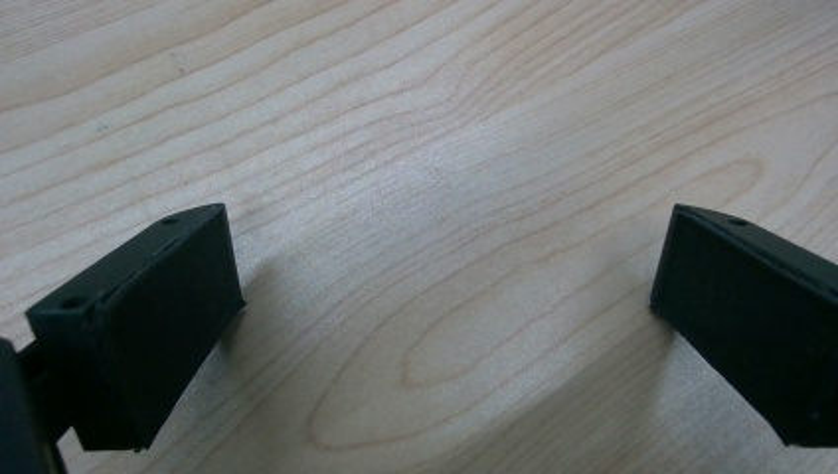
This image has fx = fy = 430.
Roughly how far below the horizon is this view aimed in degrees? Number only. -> 68
